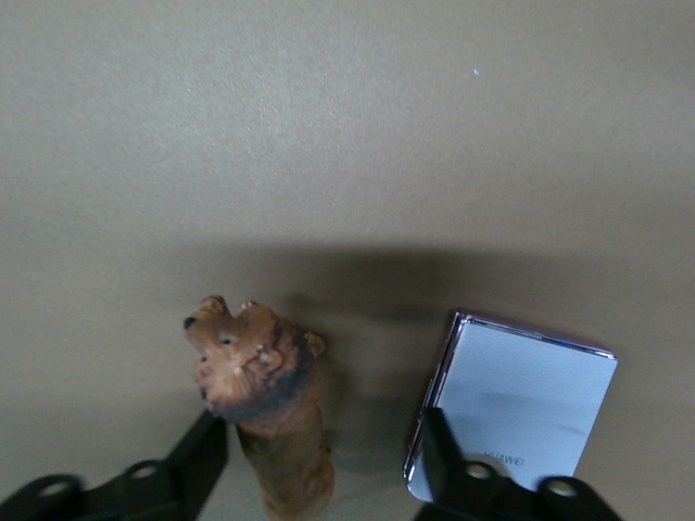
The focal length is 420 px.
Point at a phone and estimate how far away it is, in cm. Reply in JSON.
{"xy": [517, 390], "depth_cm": 18.1}
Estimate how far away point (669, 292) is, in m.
0.189
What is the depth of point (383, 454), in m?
0.198
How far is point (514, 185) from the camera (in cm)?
17.7
